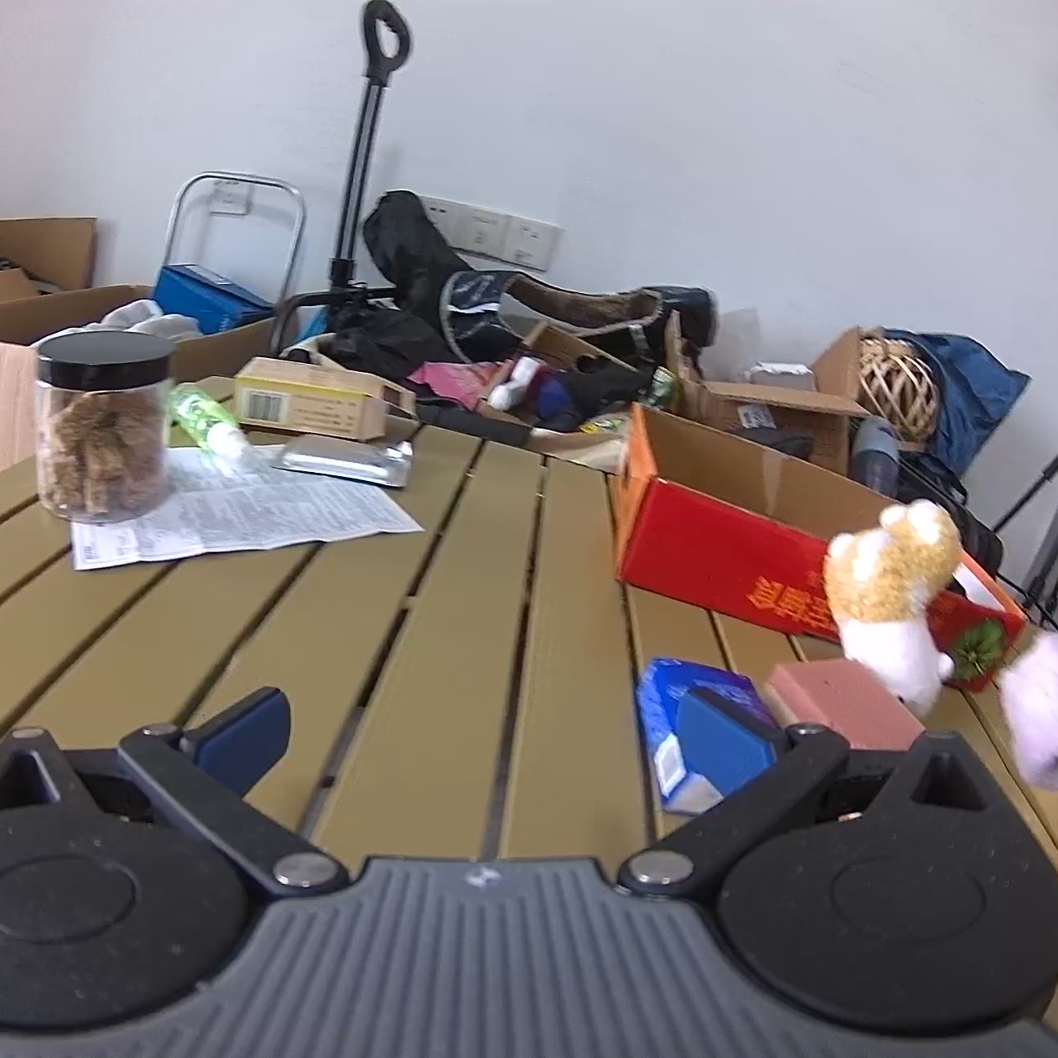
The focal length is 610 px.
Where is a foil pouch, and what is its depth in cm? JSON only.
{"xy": [345, 461], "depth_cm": 42.7}
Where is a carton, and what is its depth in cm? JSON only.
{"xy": [321, 404], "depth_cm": 46.4}
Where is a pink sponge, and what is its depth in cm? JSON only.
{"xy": [841, 709], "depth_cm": 24.7}
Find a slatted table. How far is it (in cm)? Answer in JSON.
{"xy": [329, 636], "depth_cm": 26.8}
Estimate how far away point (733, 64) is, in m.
0.79
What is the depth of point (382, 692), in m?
0.24
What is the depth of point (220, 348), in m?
0.72
